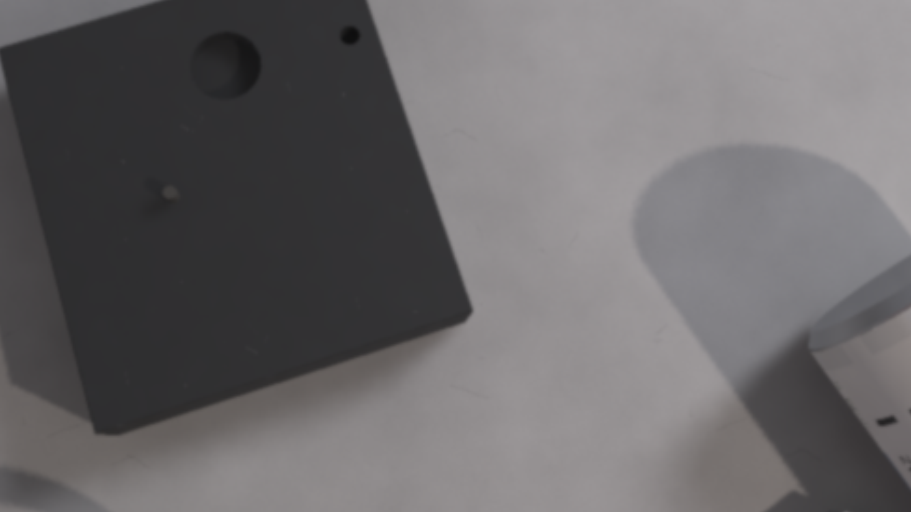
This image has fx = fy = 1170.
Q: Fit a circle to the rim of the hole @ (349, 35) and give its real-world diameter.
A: 0.7 cm
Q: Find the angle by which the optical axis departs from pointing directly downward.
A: 10°
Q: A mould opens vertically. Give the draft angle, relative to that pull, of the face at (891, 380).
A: 30°
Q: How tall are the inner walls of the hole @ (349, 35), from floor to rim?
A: 0.8 cm
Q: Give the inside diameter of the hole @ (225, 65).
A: 2.3 cm
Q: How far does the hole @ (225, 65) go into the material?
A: 0.8 cm
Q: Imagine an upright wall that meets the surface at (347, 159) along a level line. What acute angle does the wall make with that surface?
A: 90°
